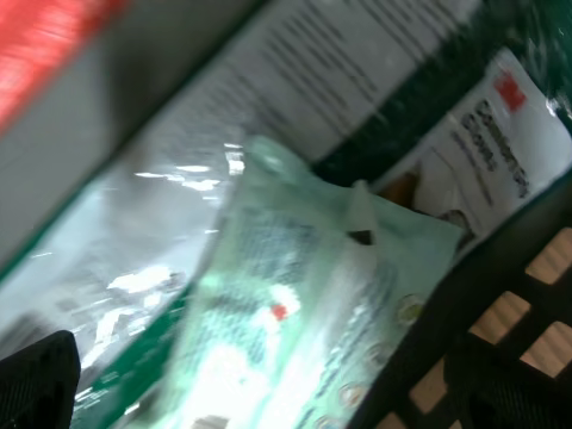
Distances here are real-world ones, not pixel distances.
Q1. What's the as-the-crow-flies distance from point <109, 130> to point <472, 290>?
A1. around 166 mm

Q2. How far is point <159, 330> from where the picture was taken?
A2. around 152 mm

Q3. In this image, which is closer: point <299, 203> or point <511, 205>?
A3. point <299, 203>

